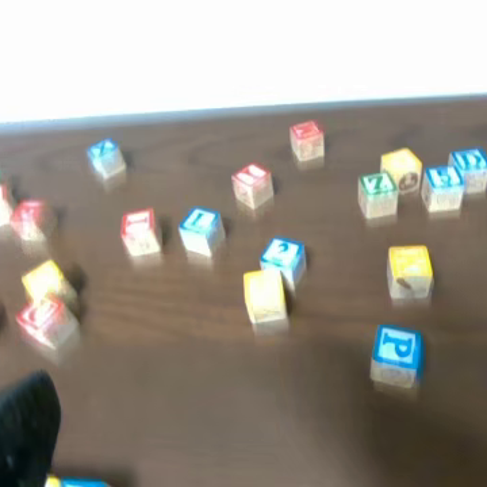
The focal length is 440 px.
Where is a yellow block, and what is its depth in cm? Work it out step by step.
Position in the image: (407, 257)
Opposite edges: (390, 262), (429, 261)
Size in the image = sqrt((429 - 390)^2 + (262 - 261)^2) = 39 px
Real size: about 3.0 cm
Depth = focal length * real size / size in the image = 440 * 3.0 / 39 = 33.8 cm
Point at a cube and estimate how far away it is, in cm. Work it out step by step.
Position in the image: (399, 344)
Opposite edges: (393, 384), (404, 328)
Size in the image = sqrt((404 - 393)^2 + (384 - 328)^2) = 57 px
Real size: about 4.0 cm
Depth = focal length * real size / size in the image = 440 * 4.0 / 57 = 30.9 cm
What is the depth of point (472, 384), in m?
0.31
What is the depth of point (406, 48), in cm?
50.9
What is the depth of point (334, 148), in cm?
50.8
